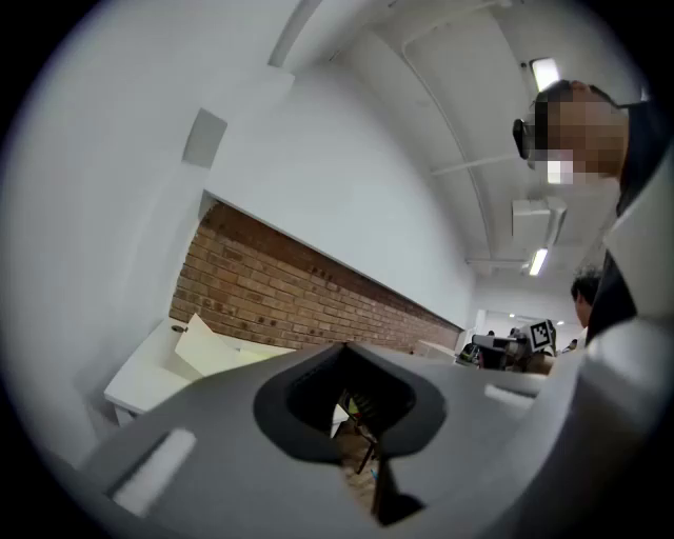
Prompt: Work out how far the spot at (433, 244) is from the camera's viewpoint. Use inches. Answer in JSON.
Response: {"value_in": 70.8}

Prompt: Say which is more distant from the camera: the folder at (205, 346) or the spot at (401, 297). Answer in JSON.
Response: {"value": "spot at (401, 297)"}

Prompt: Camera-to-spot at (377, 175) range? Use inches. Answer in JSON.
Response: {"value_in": 45.5}

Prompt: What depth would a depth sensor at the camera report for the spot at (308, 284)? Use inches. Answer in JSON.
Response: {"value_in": 40.9}

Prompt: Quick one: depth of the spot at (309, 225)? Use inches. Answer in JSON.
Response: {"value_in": 33.7}

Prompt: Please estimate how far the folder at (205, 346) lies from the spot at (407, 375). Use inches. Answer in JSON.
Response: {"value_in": 30.1}

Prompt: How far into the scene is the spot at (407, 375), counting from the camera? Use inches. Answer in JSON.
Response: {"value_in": 2.4}

